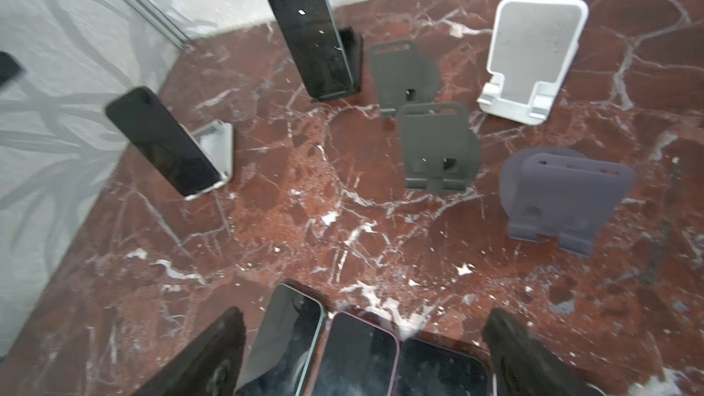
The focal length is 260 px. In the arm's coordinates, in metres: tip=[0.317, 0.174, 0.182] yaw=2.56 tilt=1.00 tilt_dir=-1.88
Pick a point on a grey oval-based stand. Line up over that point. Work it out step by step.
Grey oval-based stand: pixel (563, 192)
Where the gripper would land: (430, 316)
Gap right in the picture ≈ 0.111 m
Gap up in the picture ≈ 0.073 m
Picture right, in the arm's axes = (cos(yaw), sin(yaw)) = (cos(2.56), sin(2.56)) = (-0.836, 0.549)
Picture up, in the arm's axes = (-sin(yaw), cos(yaw)) = (-0.549, -0.836)
Move = gap right · picture right + gap up · picture up = 0.111 · (-0.836, 0.549) + 0.073 · (-0.549, -0.836) = (-0.133, 0.000) m
Goal = tip + move = (0.317, 0.174) + (-0.133, 0.000) = (0.184, 0.174) m
Length of the move = √((-0.133)² + 0.000²) = 0.133 m
Lined up before moving (within 0.02 m)? 0.133 ≥ 0.02, so no
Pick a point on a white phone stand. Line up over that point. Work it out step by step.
White phone stand: pixel (539, 24)
Where the gripper would land: (430, 316)
Gap right in the picture ≈ 0.128 m
Gap up in the picture ≈ 0.204 m
Picture right, in the arm's axes = (cos(yaw), sin(yaw)) = (cos(2.56), sin(2.56)) = (-0.836, 0.549)
Picture up, in the arm's axes = (-sin(yaw), cos(yaw)) = (-0.549, -0.836)
Move = gap right · picture right + gap up · picture up = 0.128 · (-0.836, 0.549) + 0.204 · (-0.549, -0.836) = (-0.219, -0.100) m
Goal = tip + move = (0.317, 0.174) + (-0.219, -0.100) = (0.098, 0.074) m
Length of the move = √((-0.219)² + (-0.100)²) = 0.241 m
Lined up before moving (within 0.02 m)? 0.241 ≥ 0.02, so no
